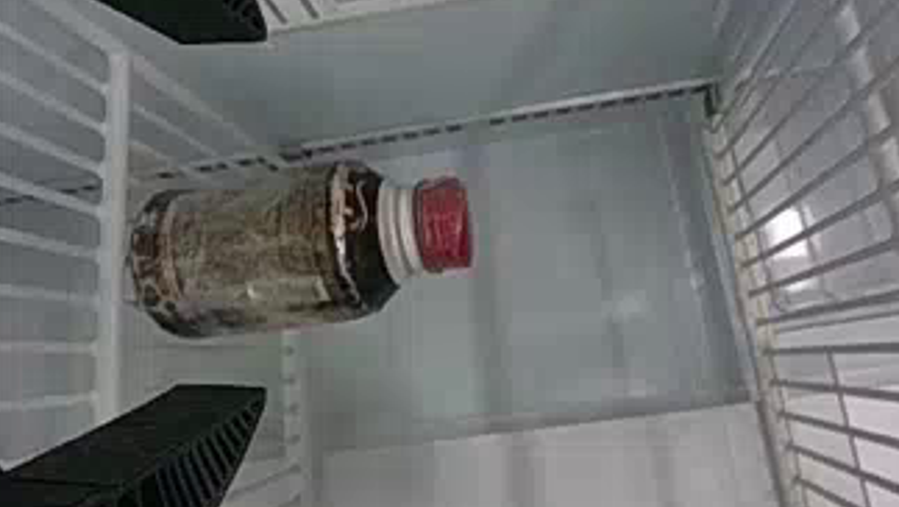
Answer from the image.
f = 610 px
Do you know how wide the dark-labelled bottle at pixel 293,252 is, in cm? about 6.1 cm
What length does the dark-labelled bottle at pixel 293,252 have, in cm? about 12.8 cm
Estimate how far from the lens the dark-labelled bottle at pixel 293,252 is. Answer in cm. about 22.2 cm
